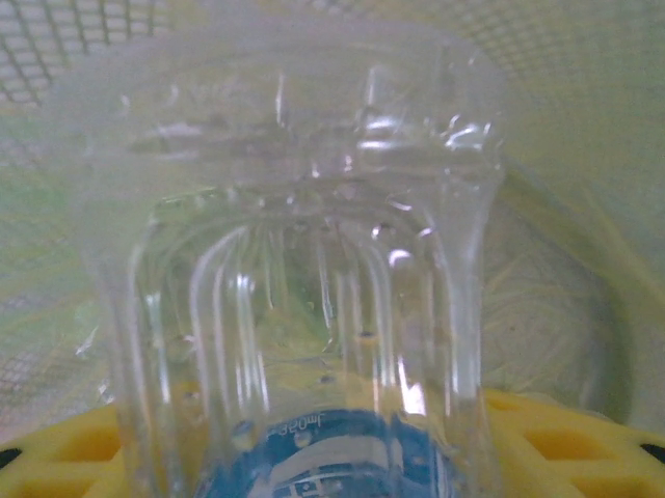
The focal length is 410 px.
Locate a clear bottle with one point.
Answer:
[302,311]

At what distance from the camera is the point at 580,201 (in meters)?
0.173

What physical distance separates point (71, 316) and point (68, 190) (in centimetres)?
6.8

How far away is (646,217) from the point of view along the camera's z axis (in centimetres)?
17.0

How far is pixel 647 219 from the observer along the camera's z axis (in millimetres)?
171

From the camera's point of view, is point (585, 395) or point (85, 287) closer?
point (585, 395)

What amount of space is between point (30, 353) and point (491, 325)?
245 millimetres

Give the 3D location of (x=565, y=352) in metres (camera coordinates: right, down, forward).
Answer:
(0.110, 0.047, 0.186)

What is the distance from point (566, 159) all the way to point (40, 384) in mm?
290

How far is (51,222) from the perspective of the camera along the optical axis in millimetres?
213

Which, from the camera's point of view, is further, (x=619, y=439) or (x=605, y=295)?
(x=605, y=295)

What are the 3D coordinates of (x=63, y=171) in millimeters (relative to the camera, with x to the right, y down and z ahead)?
(-138, -41, 212)

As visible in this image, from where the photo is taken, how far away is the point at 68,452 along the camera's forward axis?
0.063 m

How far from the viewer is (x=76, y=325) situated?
0.713 feet

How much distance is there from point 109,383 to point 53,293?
0.188 ft

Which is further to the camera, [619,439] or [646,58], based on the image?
[646,58]

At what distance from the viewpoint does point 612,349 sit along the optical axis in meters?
0.182

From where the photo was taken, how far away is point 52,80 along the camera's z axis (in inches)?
7.82
